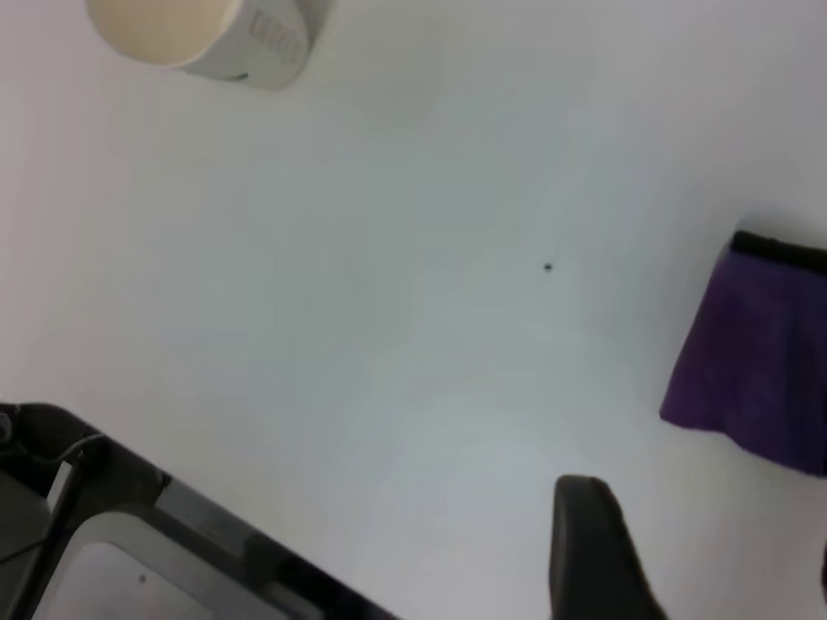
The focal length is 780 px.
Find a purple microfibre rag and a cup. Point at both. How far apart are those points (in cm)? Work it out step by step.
Purple microfibre rag: at (747, 381), depth ≈ 41.7 cm
Cup: at (248, 41), depth ≈ 39.7 cm
Gap in the image plane ≈ 31.1 cm
Depth gap = 41.7 − 39.7 = 2.0 cm
Total distance = √(gap in the image plane² + depth gap²) = √(31.1² + 2.0²) = 31.2 cm
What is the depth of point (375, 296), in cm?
48.4
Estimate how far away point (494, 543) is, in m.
0.48
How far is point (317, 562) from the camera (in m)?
0.51
